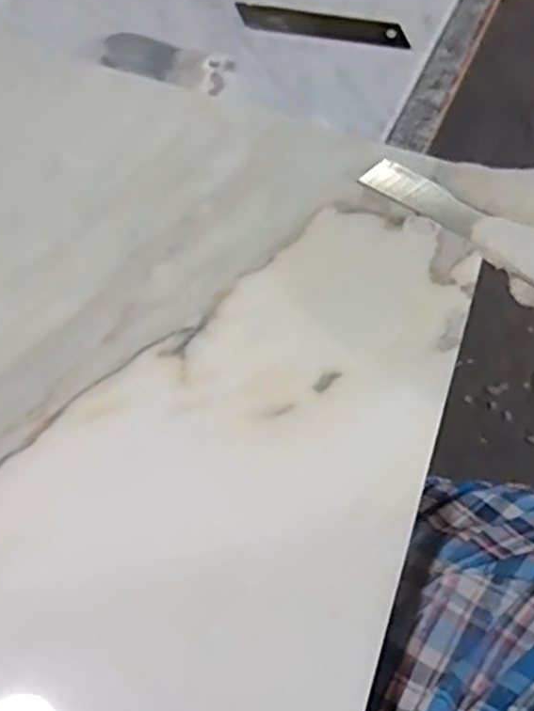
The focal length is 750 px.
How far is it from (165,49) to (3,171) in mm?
112

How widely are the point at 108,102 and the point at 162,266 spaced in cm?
10.5

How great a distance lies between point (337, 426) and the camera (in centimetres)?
35.6

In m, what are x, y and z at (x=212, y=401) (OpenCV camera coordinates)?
(-0.025, 0.023, 0.363)

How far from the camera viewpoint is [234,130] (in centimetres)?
41.6

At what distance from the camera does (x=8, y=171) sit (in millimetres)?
415

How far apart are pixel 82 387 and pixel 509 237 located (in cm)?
21.9

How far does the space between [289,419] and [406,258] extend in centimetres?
10.5

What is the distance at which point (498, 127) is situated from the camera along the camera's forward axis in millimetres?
1408

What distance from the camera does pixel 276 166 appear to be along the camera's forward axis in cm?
40.9

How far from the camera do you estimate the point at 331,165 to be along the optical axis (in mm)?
409

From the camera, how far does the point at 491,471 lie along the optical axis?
3.928ft

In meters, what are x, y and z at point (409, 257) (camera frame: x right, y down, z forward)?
(0.074, -0.050, 0.384)

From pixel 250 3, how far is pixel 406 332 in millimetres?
223

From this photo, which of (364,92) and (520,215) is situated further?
(364,92)

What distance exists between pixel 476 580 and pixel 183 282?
0.21 metres

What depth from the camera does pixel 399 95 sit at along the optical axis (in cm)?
43.1

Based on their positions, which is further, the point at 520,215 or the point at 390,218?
the point at 390,218

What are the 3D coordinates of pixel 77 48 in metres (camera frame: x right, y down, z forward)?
(-0.105, -0.171, 0.443)

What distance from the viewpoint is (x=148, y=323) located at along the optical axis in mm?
376

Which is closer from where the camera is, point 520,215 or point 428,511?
point 520,215
